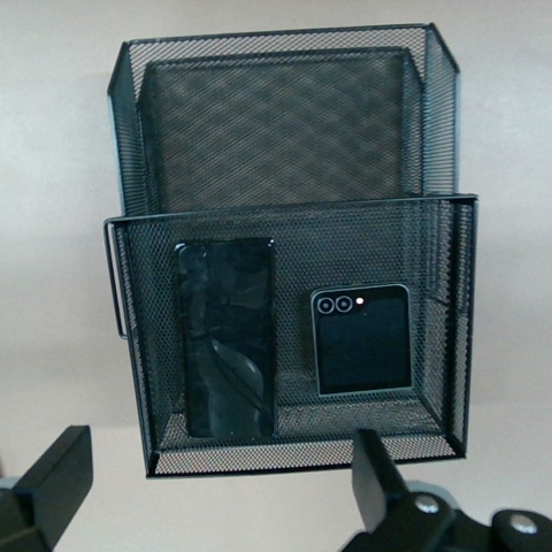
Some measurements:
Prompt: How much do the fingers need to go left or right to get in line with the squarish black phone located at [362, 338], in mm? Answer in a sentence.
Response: The lateral offset of the squarish black phone located at [362, 338] from the gripper fingertips is 92 mm to the right.

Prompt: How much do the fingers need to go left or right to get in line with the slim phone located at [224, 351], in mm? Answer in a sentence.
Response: The lateral offset of the slim phone located at [224, 351] from the gripper fingertips is 11 mm to the left.

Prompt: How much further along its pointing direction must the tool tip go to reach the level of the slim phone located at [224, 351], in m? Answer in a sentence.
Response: The forward offset of the slim phone located at [224, 351] from the gripper's fingertips along the gripper's axis is 0.174 m.

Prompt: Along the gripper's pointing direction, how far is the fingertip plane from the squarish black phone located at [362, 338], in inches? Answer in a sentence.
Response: The forward distance from the fingertips along the tool axis to the squarish black phone located at [362, 338] is 6.6 in.

